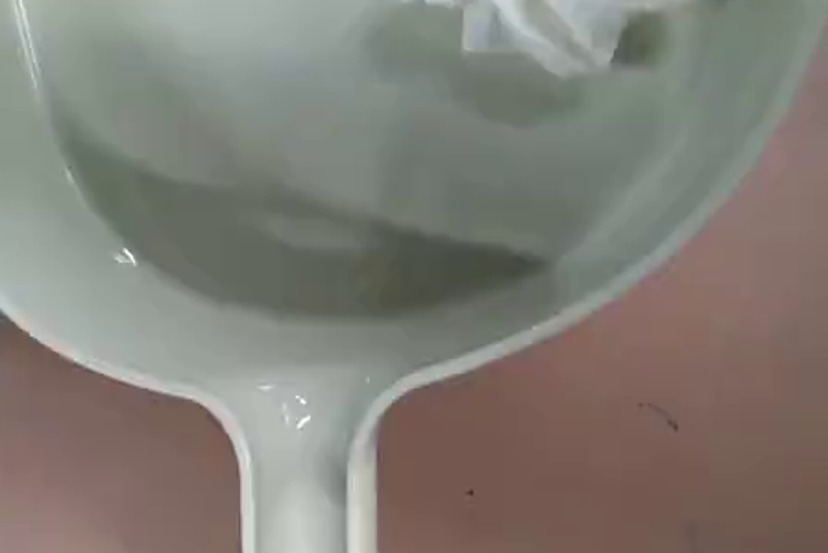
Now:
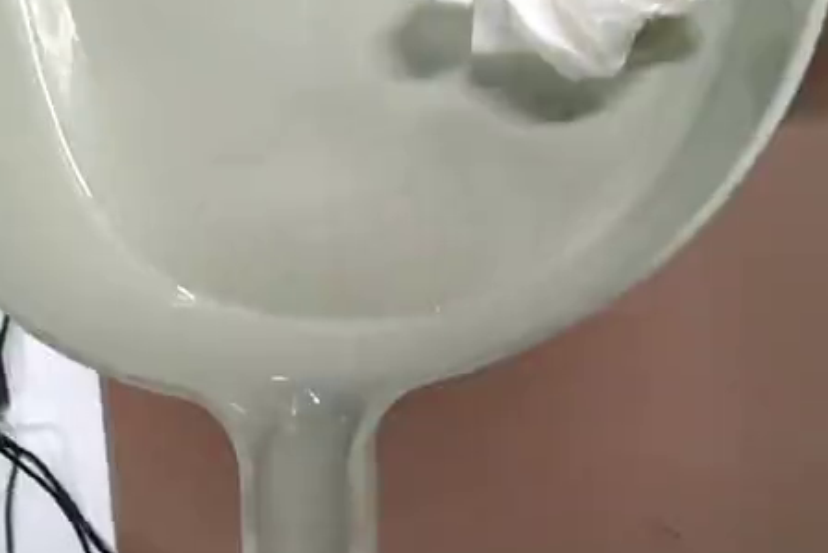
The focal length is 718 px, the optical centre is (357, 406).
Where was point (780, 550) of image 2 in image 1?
[784, 463]
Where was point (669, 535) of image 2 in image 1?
[663, 420]
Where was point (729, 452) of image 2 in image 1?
[760, 335]
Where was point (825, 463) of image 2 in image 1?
out of view
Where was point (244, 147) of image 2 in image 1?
out of view
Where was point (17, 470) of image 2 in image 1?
out of view
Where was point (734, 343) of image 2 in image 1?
[804, 208]
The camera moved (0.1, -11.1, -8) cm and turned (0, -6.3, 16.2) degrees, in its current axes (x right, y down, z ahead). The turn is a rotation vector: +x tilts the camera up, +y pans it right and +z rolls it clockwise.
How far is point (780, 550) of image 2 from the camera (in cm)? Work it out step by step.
Same point in image 1: (784, 463)
Lens distortion: small
Without the rotation = (784, 463) rotated by (0, 6.3, -16.2) degrees = (897, 325)
Parallax in y = 325 - 550 = -225 px
Pixels from centre = 325 - 406 = -81 px
Depth = (focal length * move down - pixels from centre * move ahead) / parallax = (718 * (-11.1) - (-81) * (-8)) / (-225) = (-7969.8 - 648) / (-225) = -8617.8 / (-225) = 38.3 cm
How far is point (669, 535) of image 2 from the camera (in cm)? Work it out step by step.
Same point in image 1: (663, 420)
Lens distortion: small
Without the rotation = (663, 420) rotated by (0, 6.3, -16.2) degrees = (751, 319)
Parallax in y = 319 - 535 = -216 px
Pixels from centre = 319 - 406 = -87 px
Depth = (focal length * move down - pixels from centre * move ahead) / parallax = (718 * (-11.1) - (-87) * (-8)) / (-216) = (-7969.8 - 696) / (-216) = -8665.8 / (-216) = 40.1 cm
